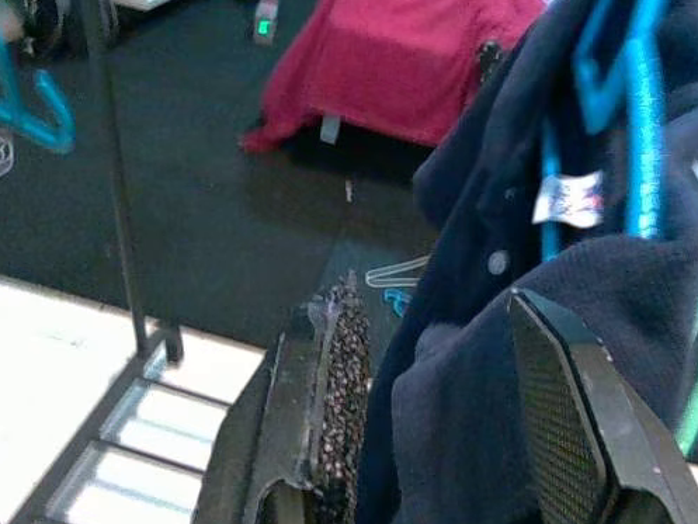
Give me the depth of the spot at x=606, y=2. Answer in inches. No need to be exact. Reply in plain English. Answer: Looking through the camera, the spot at x=606, y=2 is about 8 inches away.
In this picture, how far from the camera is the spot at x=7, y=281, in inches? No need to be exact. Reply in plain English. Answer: From where the picture was taken, the spot at x=7, y=281 is about 41 inches away.
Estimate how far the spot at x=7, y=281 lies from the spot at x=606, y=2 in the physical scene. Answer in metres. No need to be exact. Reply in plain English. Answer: Going straight from the spot at x=606, y=2 to the spot at x=7, y=281 covers 1.10 metres.
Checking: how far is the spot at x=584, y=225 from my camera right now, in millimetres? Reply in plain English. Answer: Measured from the camera, the spot at x=584, y=225 is 207 millimetres away.
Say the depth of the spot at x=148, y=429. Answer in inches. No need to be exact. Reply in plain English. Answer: From the viewpoint of this photo, the spot at x=148, y=429 is 35 inches away.
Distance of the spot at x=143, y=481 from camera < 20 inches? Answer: No
